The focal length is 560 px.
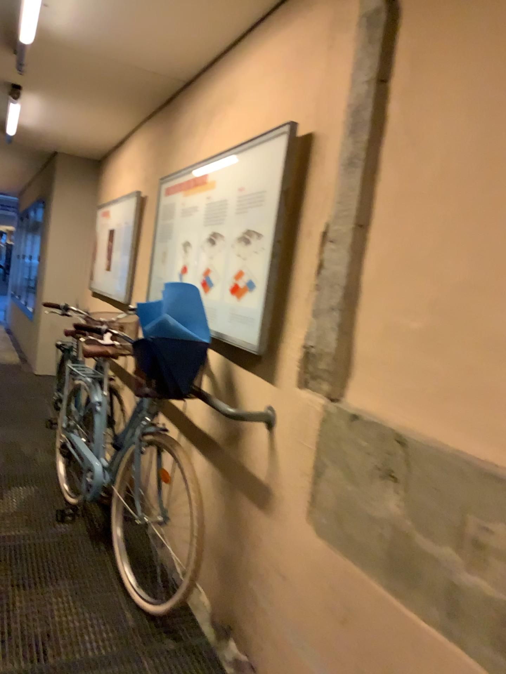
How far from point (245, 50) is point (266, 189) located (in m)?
1.02

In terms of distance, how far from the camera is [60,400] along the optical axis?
3.29 m

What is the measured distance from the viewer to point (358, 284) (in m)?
1.79

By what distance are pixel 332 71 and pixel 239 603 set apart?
2.02 meters

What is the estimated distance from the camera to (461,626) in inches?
48.5

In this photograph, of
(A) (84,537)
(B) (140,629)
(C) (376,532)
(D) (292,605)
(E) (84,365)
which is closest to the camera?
(C) (376,532)

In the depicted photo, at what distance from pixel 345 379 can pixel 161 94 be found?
281 cm

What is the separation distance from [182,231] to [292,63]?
3.86 feet

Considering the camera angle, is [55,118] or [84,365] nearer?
[84,365]

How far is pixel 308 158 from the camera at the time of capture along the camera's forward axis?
2.09 m

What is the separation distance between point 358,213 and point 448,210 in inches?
15.8

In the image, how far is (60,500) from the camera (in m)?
3.12

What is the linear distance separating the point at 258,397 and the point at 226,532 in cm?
61

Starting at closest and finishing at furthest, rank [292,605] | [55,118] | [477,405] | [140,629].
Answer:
[477,405] → [292,605] → [140,629] → [55,118]

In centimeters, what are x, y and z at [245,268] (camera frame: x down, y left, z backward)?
(-26, 3, -235)

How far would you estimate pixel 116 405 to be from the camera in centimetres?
296

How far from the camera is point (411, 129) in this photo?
1.63 meters

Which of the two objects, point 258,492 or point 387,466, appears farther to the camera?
point 258,492

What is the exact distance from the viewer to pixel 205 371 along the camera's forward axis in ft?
8.48

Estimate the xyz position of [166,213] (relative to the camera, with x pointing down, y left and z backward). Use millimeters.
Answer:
(-741, 547, -3535)

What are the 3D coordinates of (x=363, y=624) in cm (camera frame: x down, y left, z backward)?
(80, -30, -150)

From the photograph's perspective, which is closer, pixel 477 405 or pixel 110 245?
pixel 477 405

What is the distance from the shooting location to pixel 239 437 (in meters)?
2.34
